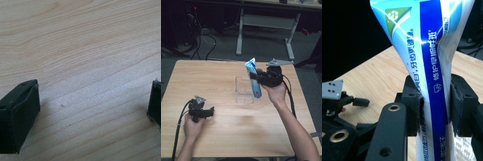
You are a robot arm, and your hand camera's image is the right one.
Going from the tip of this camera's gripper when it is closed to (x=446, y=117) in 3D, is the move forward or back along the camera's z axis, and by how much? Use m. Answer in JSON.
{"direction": "back", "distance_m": 0.026}

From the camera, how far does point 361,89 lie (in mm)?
475

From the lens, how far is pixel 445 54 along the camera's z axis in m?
0.079

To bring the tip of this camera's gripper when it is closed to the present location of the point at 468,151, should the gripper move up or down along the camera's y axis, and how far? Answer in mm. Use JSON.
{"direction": "down", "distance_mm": 130}

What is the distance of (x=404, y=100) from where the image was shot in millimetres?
78

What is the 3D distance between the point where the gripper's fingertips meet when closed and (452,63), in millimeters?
377

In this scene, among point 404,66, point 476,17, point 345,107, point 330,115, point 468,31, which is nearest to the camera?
point 330,115

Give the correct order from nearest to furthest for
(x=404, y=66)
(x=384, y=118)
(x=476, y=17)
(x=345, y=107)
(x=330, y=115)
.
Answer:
(x=384, y=118), (x=330, y=115), (x=345, y=107), (x=404, y=66), (x=476, y=17)

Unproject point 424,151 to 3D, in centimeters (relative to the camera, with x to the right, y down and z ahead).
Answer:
(1.4, 4.5, 9.1)

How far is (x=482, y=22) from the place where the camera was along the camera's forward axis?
140.2 centimetres

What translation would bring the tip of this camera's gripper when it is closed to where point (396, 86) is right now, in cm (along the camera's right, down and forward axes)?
(-4.1, 1.3, 33.2)

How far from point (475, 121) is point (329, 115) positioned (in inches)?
12.17

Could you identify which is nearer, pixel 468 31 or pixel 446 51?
pixel 446 51

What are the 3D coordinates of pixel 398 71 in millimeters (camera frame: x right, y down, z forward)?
(-13, -30, 492)

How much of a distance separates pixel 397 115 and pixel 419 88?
21 millimetres

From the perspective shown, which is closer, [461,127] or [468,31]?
[461,127]

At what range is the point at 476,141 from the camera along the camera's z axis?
0.225 ft

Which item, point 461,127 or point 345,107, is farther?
point 345,107

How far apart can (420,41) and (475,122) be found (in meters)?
0.049

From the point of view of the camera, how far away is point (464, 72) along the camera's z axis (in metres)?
0.413

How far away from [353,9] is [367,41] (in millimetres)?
181

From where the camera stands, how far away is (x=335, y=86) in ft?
1.019

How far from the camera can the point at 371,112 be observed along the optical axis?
0.400 m

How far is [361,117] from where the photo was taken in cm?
39.4

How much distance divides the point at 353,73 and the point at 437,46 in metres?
0.511

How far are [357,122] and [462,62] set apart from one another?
0.349m

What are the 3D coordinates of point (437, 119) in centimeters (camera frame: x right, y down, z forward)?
(2.0, 2.3, 8.3)
